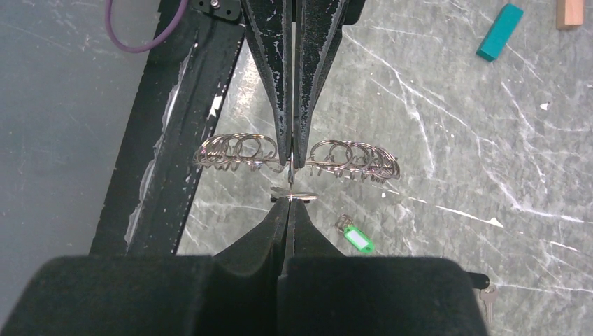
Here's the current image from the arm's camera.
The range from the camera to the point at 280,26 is 4 inches.
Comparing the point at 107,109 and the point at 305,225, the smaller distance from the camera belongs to the point at 305,225.
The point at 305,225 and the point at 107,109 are 17 inches apart.
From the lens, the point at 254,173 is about 17 inches away.
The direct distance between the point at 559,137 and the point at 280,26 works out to 19 inches.
